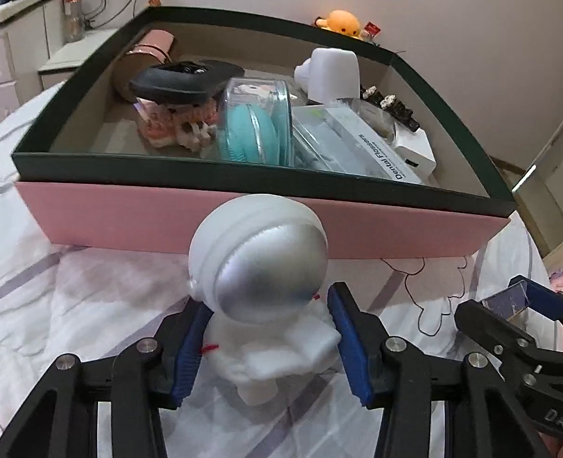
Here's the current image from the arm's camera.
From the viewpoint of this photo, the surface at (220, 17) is 22.6 centimeters away.
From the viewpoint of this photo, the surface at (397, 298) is 15.1 centimeters away.
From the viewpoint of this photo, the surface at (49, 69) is 65.6 centimeters away.
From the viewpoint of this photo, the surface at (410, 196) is 12.0 centimeters away.
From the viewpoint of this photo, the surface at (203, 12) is 21.8 centimeters away.
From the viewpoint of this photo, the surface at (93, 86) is 13.6 centimeters away.
